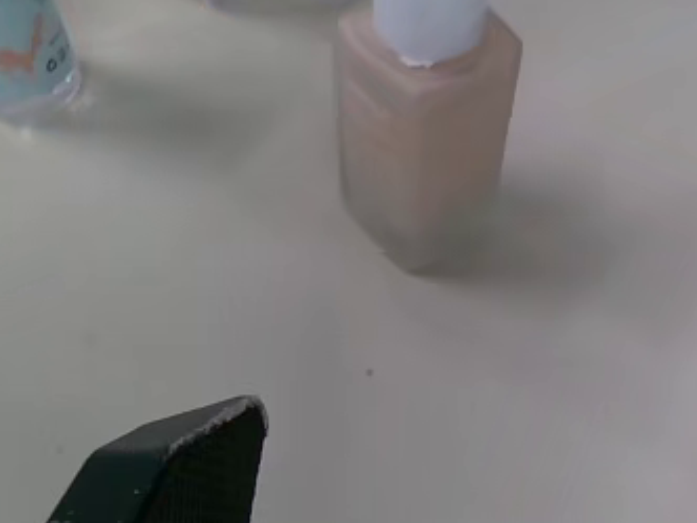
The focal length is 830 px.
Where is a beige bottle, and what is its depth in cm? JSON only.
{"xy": [425, 59], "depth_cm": 17.5}
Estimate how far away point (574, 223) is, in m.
0.241
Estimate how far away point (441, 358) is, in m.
0.212
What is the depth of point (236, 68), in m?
0.262
